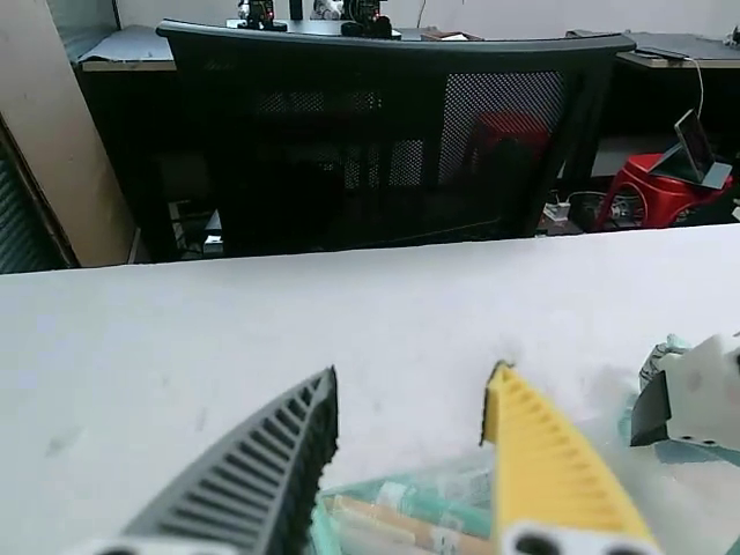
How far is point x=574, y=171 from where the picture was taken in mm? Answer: Point x=574, y=171 sits about 2100 millimetres away.
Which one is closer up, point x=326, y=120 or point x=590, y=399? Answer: The nearer one is point x=590, y=399.
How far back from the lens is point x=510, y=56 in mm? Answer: The depth is 488 millimetres.
